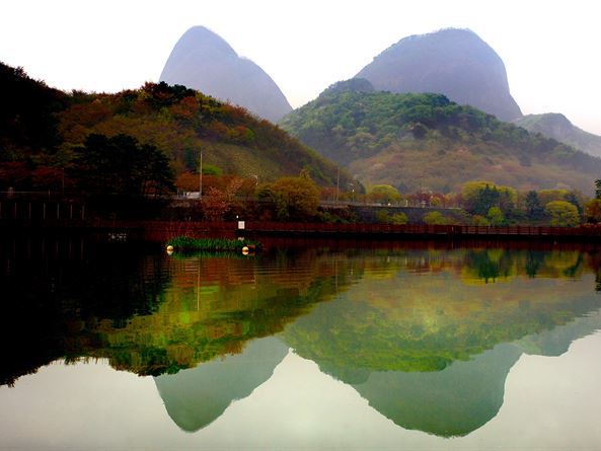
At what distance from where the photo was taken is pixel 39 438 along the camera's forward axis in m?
9.98

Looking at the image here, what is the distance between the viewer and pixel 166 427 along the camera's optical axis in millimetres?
10682

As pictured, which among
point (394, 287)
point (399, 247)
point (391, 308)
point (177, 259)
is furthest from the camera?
point (399, 247)

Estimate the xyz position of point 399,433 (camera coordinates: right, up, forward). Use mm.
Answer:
(1763, -3689, 10762)

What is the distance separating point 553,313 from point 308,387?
13.0 metres

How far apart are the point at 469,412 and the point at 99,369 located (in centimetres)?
807

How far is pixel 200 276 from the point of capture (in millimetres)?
30431

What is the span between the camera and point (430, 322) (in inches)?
773

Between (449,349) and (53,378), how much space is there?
9934 millimetres

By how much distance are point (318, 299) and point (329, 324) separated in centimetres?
504

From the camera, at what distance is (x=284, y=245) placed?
206ft

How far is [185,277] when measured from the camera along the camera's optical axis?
97.5 feet

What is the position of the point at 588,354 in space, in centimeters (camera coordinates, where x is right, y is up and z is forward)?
(777, -348, 1631)

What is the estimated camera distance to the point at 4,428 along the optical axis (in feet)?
33.6

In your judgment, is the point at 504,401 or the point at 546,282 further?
the point at 546,282

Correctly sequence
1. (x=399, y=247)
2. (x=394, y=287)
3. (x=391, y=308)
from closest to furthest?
1. (x=391, y=308)
2. (x=394, y=287)
3. (x=399, y=247)

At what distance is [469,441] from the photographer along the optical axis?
1035 centimetres

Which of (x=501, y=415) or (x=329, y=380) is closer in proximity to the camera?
(x=501, y=415)

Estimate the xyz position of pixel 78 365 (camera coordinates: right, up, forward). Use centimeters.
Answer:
(-508, -320, 1395)

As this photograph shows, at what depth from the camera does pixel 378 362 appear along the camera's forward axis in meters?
14.9

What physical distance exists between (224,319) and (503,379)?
876 centimetres

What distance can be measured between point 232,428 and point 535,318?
1403 cm

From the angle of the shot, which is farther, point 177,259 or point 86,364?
point 177,259
